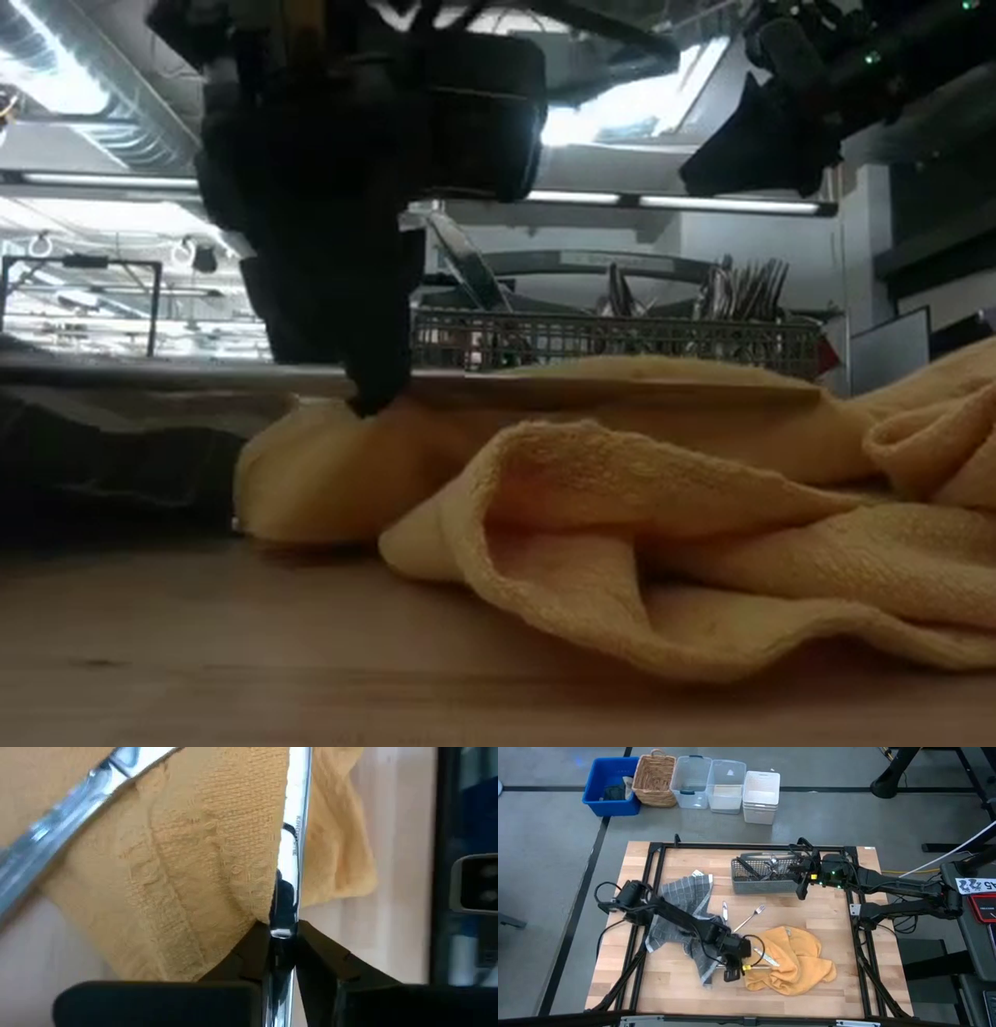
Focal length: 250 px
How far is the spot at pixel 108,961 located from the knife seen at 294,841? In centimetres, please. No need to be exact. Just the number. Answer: 10
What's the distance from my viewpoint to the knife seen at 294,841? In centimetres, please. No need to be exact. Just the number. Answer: 10
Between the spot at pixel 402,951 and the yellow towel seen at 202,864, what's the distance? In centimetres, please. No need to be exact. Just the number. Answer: 17
